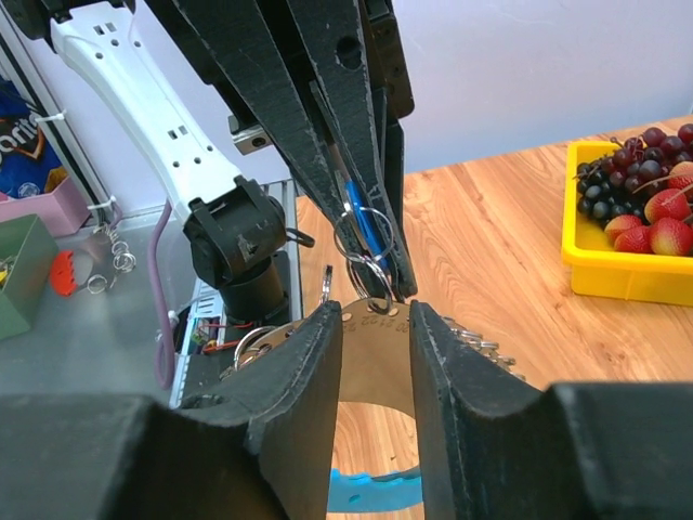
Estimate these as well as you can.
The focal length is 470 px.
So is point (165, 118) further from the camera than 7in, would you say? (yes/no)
Yes.
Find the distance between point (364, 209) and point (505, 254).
422mm.
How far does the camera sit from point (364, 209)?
152mm.
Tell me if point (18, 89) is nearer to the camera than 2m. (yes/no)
Yes.
